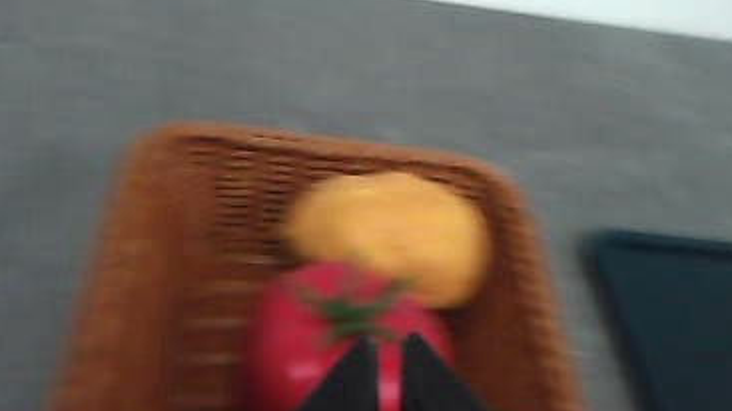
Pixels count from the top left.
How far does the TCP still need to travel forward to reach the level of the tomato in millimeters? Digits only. 196
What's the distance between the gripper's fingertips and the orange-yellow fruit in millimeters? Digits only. 283
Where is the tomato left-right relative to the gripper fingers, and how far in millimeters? 28 left
